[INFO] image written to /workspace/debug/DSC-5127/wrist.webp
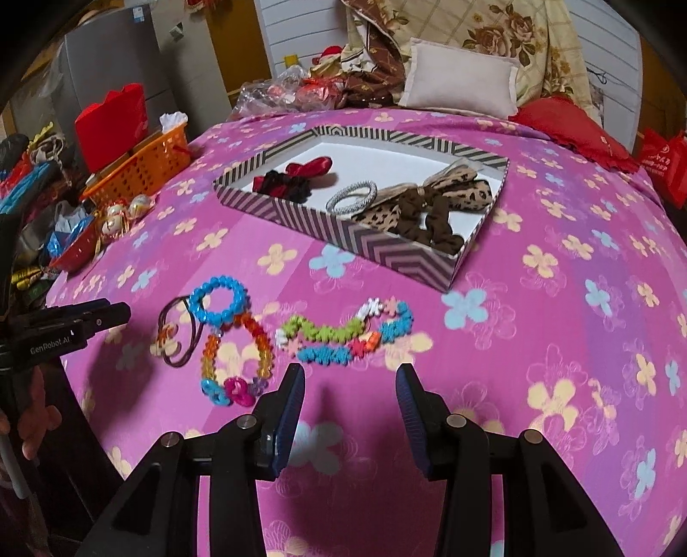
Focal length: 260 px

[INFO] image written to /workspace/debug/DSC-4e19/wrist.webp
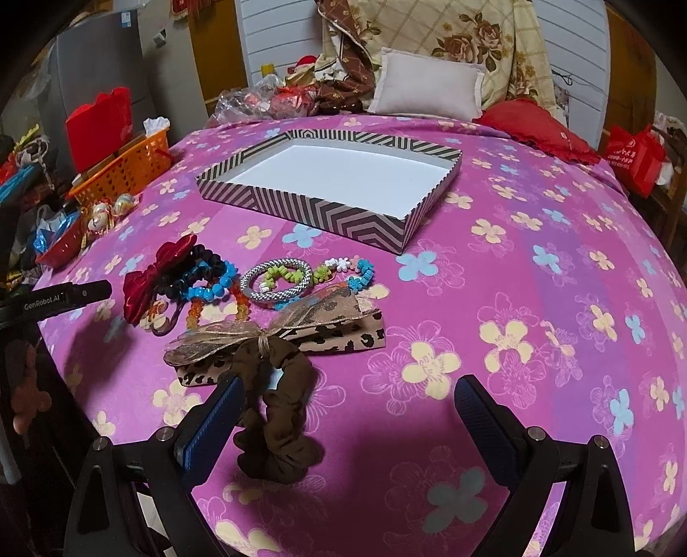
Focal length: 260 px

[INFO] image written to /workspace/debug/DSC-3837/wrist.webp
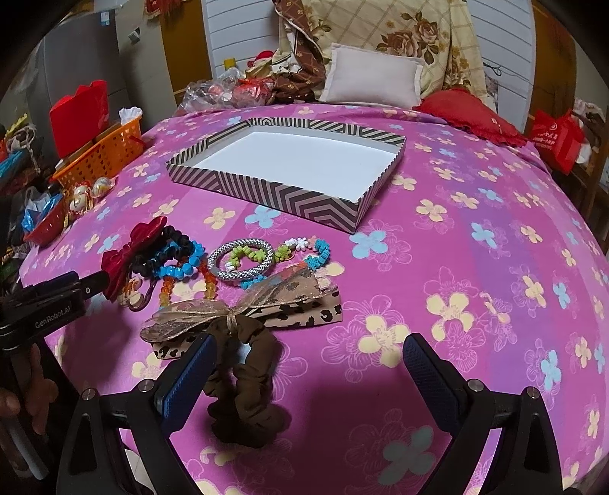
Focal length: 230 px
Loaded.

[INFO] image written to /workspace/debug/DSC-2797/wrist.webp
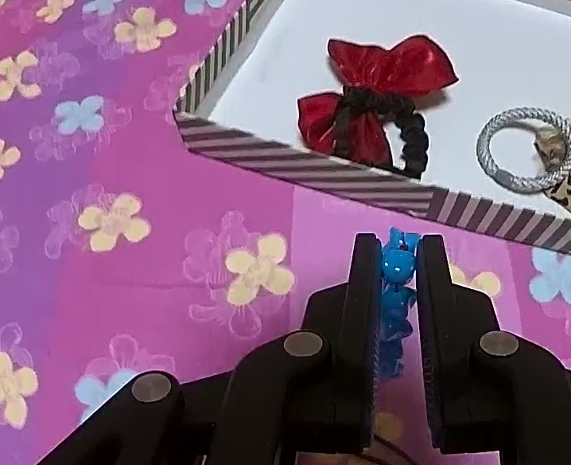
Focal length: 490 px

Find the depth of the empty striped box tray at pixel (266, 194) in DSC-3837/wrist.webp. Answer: Depth: 23.7 centimetres.
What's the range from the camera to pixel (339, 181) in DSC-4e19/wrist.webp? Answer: Maybe 32.2 centimetres.
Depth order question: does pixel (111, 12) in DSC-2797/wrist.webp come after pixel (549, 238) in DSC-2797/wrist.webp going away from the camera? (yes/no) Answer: Yes
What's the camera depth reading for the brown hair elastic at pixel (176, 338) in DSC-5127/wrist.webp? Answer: 19.6 centimetres from the camera.
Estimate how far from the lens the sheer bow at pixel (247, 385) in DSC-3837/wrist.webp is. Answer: It's about 12.2 centimetres away.
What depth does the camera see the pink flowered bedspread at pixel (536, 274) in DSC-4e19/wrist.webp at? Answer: The depth is 19.8 centimetres.
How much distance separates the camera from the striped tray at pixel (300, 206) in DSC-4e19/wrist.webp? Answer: I'd estimate 24.1 centimetres.
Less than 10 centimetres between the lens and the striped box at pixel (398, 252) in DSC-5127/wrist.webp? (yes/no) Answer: No
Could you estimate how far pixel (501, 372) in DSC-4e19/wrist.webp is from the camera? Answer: That's 14.7 centimetres.
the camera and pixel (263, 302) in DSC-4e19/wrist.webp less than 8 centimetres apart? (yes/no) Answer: No
